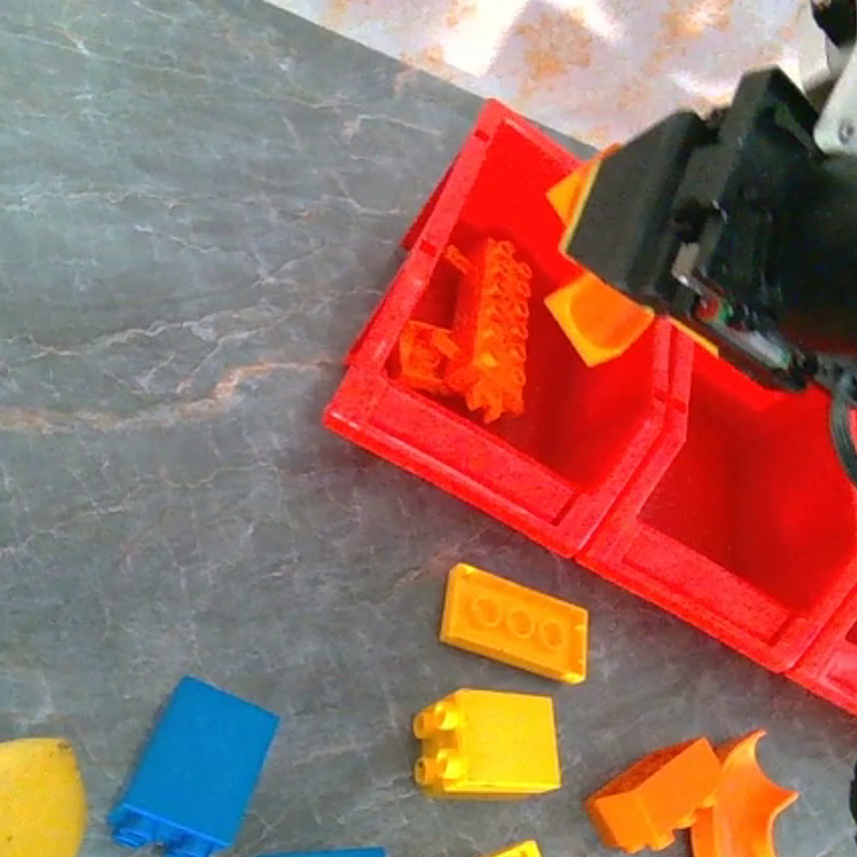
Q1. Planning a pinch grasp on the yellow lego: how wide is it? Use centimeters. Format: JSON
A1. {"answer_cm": 3.4}

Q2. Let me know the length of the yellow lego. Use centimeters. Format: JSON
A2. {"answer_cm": 5.0}

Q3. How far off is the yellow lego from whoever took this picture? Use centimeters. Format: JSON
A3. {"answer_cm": 26.9}

